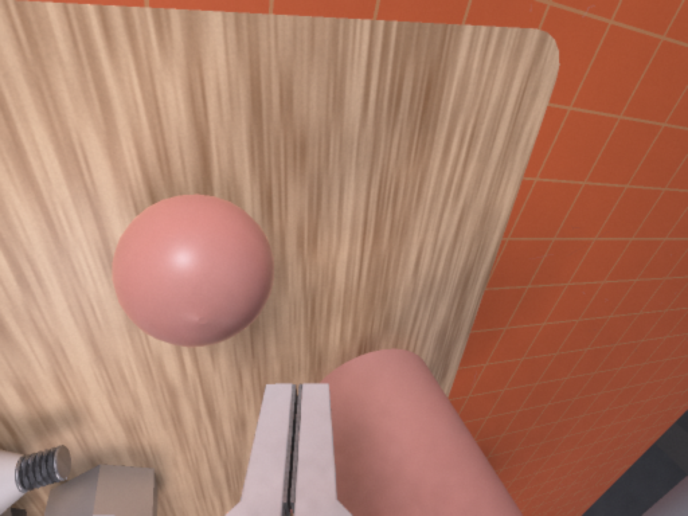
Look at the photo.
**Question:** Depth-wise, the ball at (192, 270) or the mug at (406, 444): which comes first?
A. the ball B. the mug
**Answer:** A

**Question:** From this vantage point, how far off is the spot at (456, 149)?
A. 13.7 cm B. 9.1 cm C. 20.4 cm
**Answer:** A

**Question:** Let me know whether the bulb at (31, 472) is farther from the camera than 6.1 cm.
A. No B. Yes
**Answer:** B

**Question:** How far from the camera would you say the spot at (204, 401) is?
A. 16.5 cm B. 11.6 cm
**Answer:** A

